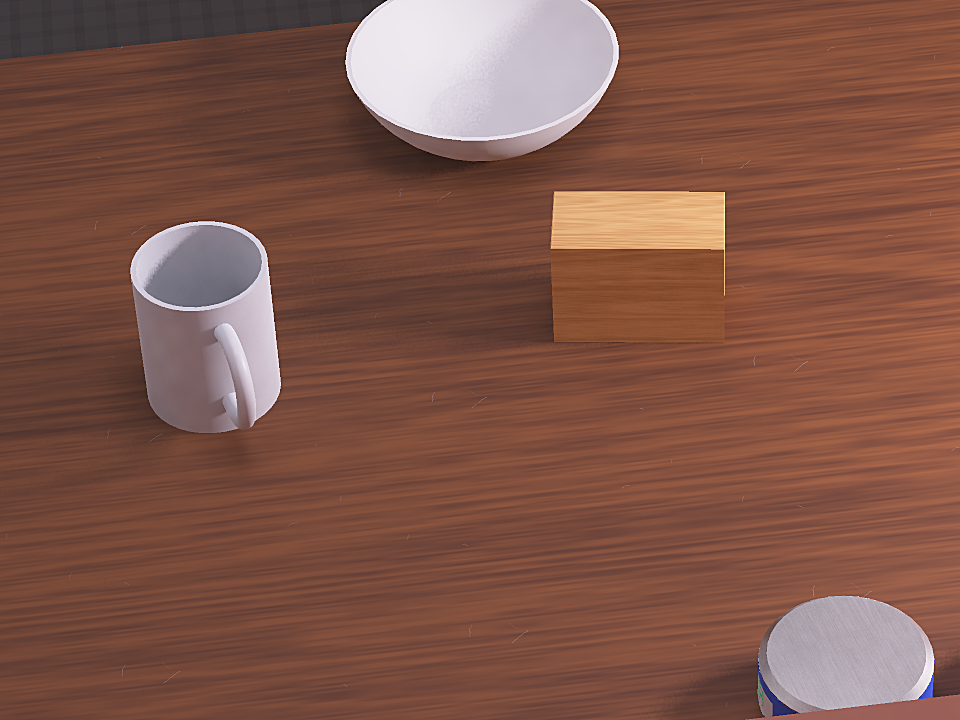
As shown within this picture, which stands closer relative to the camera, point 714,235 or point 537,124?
point 714,235

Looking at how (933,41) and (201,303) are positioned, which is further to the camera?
(933,41)

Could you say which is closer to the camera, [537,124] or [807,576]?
[807,576]

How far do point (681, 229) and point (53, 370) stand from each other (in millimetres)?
352

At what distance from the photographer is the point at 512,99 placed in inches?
84.96

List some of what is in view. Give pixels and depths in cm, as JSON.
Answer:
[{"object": "bowl", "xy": [482, 72], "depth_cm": 217.8}, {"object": "mug", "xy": [206, 326], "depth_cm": 191.2}]

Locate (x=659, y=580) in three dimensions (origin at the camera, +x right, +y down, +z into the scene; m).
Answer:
(0.091, 0.112, 1.867)

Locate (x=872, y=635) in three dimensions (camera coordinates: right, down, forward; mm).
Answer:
(191, 134, 1784)

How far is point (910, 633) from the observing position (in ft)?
5.85

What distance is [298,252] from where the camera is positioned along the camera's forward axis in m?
2.07

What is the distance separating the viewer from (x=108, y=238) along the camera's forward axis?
2.09 m

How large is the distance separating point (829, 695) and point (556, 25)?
1.843 feet

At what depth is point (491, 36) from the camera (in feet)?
7.16

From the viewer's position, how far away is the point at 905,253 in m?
2.05

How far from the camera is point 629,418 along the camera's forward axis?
1957mm

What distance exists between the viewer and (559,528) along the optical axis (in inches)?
74.70

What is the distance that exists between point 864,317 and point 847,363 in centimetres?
3.9

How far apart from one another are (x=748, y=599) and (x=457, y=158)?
1.210 feet
